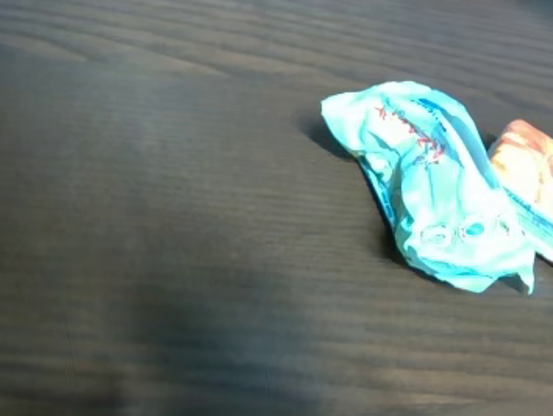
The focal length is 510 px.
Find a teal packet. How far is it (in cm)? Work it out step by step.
Pixel: (402, 127)
Opposite edges: (378, 85), (492, 282)
Size in the image = √((492 − 378)² + (282 − 85)²) = 228 px
Real size ≈ 10.3 cm
Depth = focal length × real size ÷ size in the image = 510 × 10.3 ÷ 228 = 23.0 cm
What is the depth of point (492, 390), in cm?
20.9
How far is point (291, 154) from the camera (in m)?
0.25
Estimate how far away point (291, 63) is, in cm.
28.7
